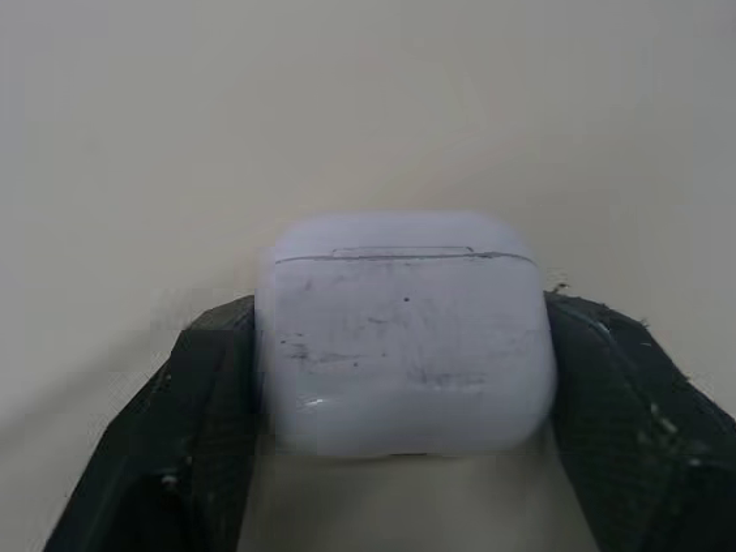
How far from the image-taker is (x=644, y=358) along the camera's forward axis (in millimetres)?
70

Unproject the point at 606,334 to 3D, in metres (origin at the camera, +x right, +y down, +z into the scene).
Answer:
(0.035, 0.009, 0.075)

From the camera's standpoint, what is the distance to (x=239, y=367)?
78 mm

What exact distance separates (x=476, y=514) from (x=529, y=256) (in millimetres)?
46

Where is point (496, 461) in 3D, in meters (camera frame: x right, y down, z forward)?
(0.023, 0.033, 0.092)

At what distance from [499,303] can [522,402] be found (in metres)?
0.015

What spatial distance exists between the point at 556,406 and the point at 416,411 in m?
0.025

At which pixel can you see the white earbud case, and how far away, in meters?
(405, 333), 0.078 meters

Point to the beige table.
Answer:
(334,72)

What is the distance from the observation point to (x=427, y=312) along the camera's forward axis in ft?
0.260

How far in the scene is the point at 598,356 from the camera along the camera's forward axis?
0.074 m

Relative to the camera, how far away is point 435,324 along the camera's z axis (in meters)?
0.079

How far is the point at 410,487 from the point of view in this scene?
0.297 feet

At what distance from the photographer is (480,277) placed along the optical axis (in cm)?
8.2

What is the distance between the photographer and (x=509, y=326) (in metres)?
0.080

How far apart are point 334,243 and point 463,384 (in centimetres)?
3.0
